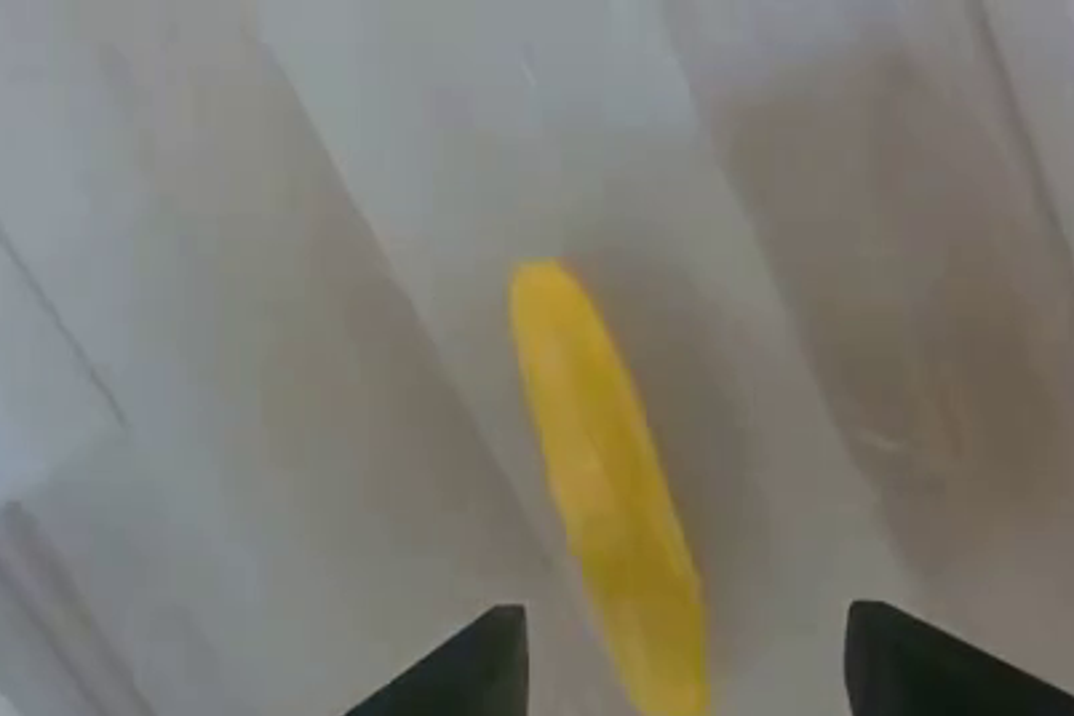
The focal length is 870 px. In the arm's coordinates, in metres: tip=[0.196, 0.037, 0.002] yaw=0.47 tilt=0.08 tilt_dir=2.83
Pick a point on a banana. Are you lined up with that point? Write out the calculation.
Banana: pixel (605, 487)
Going straight down, the gripper lands at: (688, 603)
Gap right in the image ~ -0.012 m
Gap up in the image ~ 0.017 m
Image right, in the arm's axes = (cos(yaw), sin(yaw)) = (cos(0.47), sin(0.47)) = (0.892, 0.453)
Image up, in the arm's axes = (-sin(yaw), cos(yaw)) = (-0.453, 0.892)
Move = gap right * image right + gap up * image up = -0.012 * (0.892, 0.453) + 0.017 * (-0.453, 0.892) = (-0.018, 0.010) m
Goal = tip + move = (0.196, 0.037) + (-0.018, 0.010) = (0.178, 0.047) m
Length of the move = sqrt((-0.018)**2 + 0.010**2) = 0.021 m
Lined up (within 0.02 m)? 0.021 >= 0.02, so no
